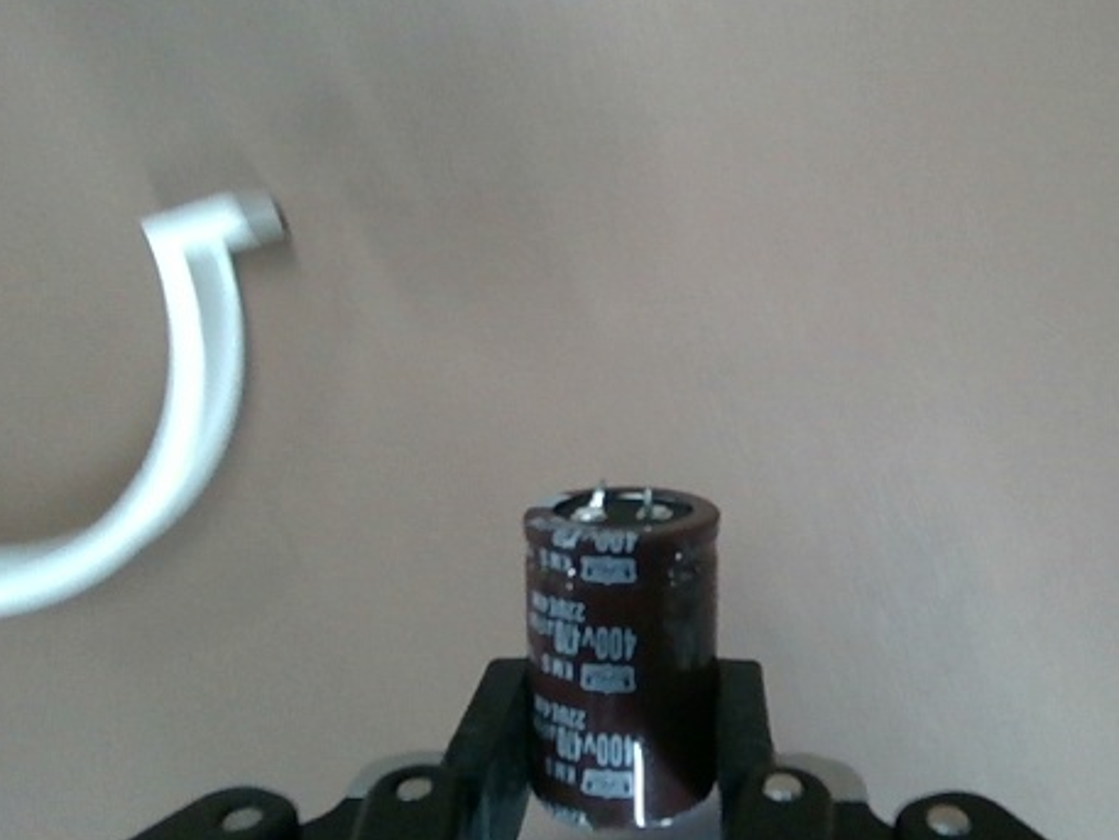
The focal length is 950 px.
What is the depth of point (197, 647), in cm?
29.8
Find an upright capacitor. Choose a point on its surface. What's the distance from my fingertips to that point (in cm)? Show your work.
Where the fingertips would meet: at (621, 748), depth ~ 16.4 cm
Upright capacitor: at (618, 640), depth ~ 13.5 cm
Forward = object depth - fingertip depth = 13.5 - 16.4 = -2.9 cm
Right of the fingertips ~ 0.1 cm
Down from the fingertips ~ -2.7 cm
Straight-line distance = sqrt(forward**2 + right**2 + down**2) = sqrt((-2.9)**2 + 0.1**2 + (-2.7)**2) = 4.0 cm
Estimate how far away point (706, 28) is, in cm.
26.0
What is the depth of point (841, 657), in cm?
30.4
